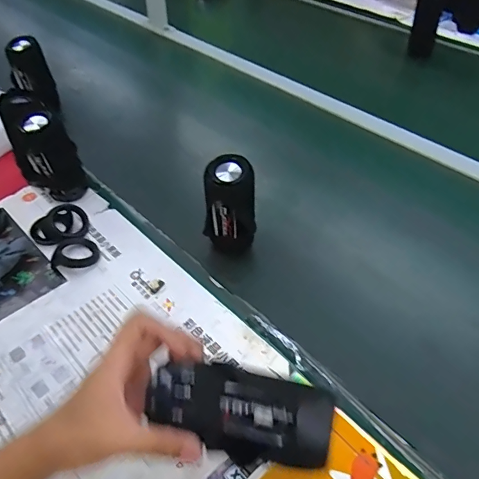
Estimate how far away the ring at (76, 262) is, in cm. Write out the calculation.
Edge pixels: (52, 255), (100, 252)
Physical span ≈ 6.9 cm
Apparent span = √((100 - 52)² + (255 - 252)²) = 48 px
Focal length ≈ 430 px
Depth = focal length × physical span / apparent span = 430 × 6.9 / 48 = 61.8 cm
